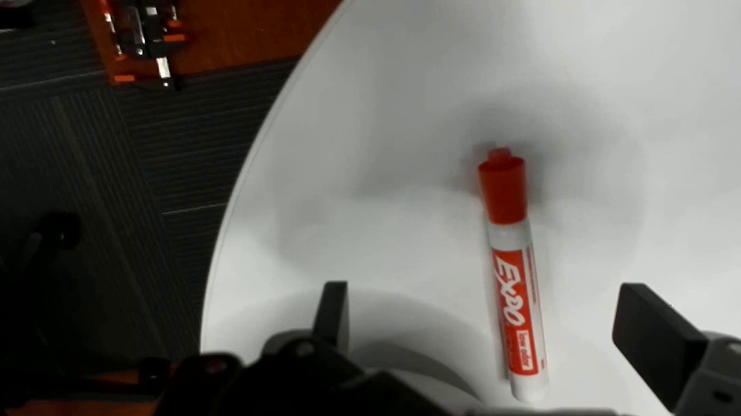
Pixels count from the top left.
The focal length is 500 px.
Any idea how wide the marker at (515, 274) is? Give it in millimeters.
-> 17 mm
